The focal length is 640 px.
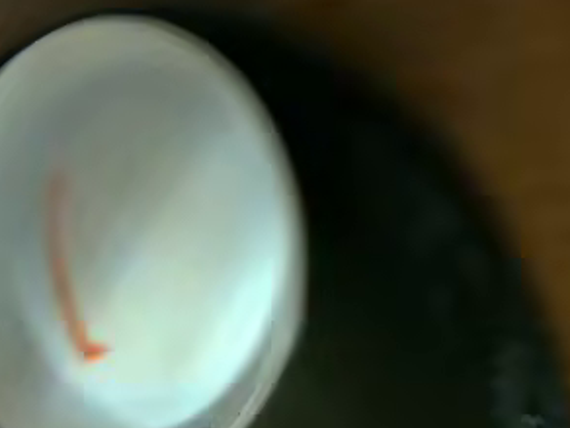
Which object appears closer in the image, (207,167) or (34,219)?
(207,167)

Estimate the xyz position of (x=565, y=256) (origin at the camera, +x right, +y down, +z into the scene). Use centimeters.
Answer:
(9.3, 1.4, 20.0)

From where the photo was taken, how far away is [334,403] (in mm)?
239

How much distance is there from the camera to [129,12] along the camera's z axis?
0.302 metres

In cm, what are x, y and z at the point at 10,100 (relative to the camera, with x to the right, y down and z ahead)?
(-11.9, -5.0, 30.4)

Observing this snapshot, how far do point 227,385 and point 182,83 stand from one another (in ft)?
0.399

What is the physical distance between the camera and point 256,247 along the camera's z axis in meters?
0.254

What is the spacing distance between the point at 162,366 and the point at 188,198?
7.2 cm

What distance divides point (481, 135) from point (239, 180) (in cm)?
9.6

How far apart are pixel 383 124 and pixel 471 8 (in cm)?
5.2

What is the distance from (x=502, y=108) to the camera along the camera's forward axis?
0.698 feet

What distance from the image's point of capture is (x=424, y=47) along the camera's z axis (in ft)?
0.750

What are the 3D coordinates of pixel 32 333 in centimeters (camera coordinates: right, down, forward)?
(-11.7, 5.6, 31.9)

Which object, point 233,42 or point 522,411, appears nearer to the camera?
point 522,411

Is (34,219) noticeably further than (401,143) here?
Yes

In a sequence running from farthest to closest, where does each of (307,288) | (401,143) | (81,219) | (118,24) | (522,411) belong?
(81,219), (118,24), (307,288), (401,143), (522,411)

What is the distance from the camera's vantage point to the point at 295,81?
249mm

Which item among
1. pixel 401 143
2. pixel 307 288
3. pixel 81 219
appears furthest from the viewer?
pixel 81 219

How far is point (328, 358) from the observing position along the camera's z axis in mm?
241

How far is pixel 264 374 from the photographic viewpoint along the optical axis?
25.1 cm

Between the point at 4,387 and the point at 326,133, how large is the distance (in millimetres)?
195

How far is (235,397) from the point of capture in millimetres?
258

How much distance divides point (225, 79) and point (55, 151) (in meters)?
0.105
